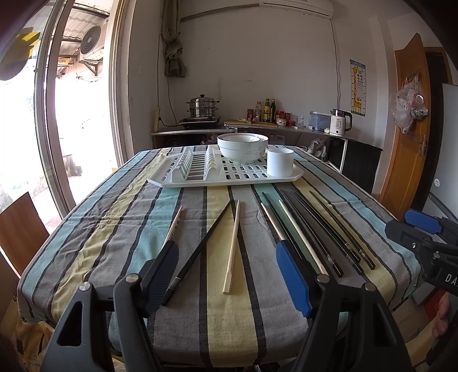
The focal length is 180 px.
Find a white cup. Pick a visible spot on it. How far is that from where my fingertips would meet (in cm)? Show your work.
Where the fingertips would meet: pixel (226, 242), depth ≈ 13.1 cm
White cup: pixel (280, 162), depth ≈ 39.9 cm
Ahead = object depth − fingertip depth = 39.9 − 13.1 = 26.8 cm
Right of the fingertips ≈ 12.8 cm
Down from the fingertips ≈ -11.4 cm
Straight-line distance = √(ahead² + right² + down²) = √(26.8² + 12.8² + (-11.4)²) = 31.8 cm
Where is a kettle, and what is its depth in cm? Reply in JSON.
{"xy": [339, 122], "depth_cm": 118.0}
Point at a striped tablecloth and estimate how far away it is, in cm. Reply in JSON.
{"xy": [120, 229], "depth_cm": 25.4}
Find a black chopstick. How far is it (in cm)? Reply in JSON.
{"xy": [196, 251], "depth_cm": 22.1}
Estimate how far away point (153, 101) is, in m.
1.32
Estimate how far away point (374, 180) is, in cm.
158.3
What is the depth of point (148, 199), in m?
0.34
